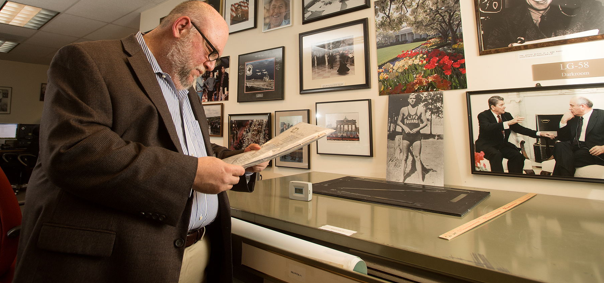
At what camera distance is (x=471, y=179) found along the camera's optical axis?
1.58m

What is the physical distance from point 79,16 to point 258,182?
3.68 meters

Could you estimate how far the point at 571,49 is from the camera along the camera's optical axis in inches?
53.2

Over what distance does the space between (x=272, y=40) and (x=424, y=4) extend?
1246mm

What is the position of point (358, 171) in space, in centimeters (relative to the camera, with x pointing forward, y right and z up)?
(197, 39, -21)

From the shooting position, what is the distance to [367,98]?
194 centimetres

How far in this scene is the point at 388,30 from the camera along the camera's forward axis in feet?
6.10

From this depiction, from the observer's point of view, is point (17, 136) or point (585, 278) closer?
point (585, 278)

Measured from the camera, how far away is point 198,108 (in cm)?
125

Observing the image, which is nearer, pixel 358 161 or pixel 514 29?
pixel 514 29

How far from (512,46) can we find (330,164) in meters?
1.28

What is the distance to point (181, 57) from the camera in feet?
3.43

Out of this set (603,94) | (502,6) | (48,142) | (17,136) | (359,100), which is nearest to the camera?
(48,142)

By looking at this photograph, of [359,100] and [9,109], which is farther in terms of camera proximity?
[9,109]

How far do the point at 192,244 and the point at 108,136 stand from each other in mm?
498

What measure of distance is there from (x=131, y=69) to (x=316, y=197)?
3.07 ft

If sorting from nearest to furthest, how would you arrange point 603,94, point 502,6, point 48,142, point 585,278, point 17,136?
point 585,278 → point 48,142 → point 603,94 → point 502,6 → point 17,136

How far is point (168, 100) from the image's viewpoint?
1.00m

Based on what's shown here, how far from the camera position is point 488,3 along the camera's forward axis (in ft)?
5.07

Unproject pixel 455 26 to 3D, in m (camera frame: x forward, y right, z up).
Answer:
(1.64, 0.88, 0.66)

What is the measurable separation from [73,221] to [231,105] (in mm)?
2093

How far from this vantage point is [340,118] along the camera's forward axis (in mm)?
2049

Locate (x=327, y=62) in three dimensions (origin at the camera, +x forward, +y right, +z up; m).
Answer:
(2.12, 0.19, 0.59)
